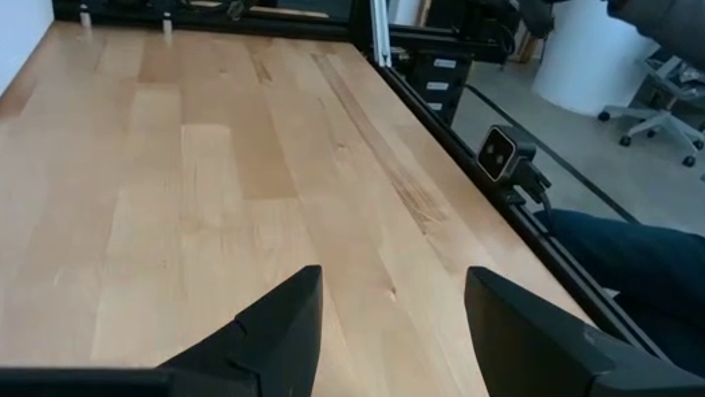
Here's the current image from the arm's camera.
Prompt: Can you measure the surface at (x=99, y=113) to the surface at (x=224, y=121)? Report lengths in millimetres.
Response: 120

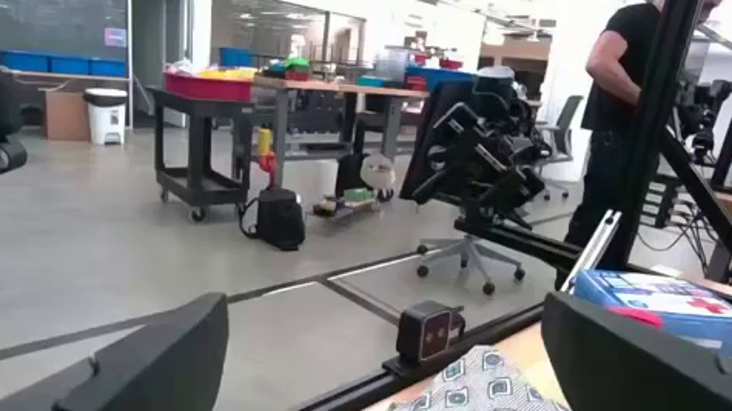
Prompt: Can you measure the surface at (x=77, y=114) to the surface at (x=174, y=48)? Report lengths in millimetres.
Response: 1157

